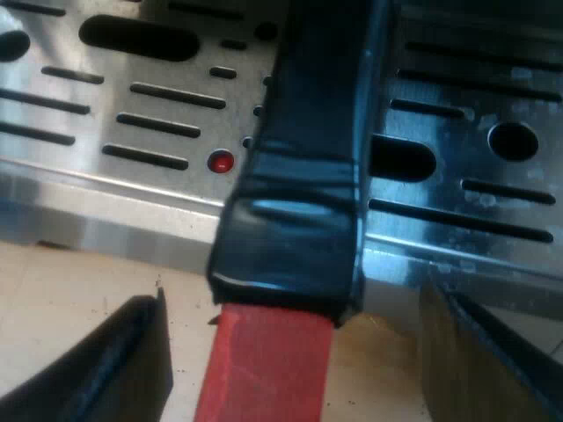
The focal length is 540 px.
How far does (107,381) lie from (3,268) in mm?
205

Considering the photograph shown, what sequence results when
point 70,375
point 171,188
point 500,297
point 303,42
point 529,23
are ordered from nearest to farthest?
point 70,375, point 303,42, point 500,297, point 171,188, point 529,23

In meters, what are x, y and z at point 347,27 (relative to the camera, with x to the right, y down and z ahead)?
(0.013, -0.042, 0.119)

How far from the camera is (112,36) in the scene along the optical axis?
247mm

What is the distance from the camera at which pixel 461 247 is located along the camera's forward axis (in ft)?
0.640

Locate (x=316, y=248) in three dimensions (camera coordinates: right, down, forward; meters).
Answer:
(0.005, 0.005, 0.092)

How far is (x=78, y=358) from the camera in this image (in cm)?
9.0

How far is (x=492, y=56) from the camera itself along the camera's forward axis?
229 mm

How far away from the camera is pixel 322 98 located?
0.109 meters

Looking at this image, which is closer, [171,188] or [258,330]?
[258,330]

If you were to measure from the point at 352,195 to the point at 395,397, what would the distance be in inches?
6.20

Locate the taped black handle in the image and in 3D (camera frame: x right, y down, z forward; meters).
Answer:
[299, 176], at (0.002, -0.008, 0.099)

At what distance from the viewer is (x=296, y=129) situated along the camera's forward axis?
0.105 meters

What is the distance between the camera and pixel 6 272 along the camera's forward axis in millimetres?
260

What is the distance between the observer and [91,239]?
0.746 ft

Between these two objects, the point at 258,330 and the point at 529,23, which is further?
the point at 529,23

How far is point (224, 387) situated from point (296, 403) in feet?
0.039

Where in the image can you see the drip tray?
(457, 97)

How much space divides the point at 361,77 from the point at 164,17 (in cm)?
16.6
